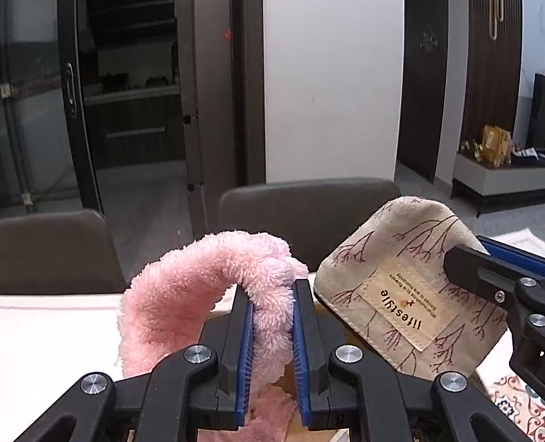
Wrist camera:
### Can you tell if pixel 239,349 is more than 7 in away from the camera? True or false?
false

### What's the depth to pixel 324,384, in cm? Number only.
7.5

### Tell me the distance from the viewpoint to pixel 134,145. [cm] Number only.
300.2

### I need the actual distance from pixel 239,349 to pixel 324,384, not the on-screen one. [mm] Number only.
24

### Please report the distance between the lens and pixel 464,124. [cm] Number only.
226.9

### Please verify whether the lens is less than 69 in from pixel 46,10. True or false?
true

